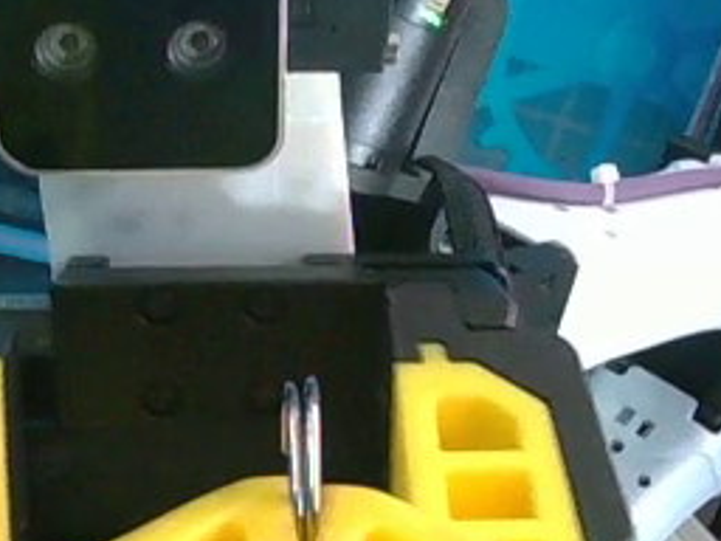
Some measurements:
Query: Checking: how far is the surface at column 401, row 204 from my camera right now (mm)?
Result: 266 mm
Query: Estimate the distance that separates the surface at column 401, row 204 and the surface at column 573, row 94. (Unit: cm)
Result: 49.5 cm
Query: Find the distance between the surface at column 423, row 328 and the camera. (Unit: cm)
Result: 16.3 cm
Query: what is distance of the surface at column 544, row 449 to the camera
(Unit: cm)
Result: 14.4 cm
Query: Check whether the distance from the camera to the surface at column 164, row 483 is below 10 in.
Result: yes
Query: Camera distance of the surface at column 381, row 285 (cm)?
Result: 17.0 cm
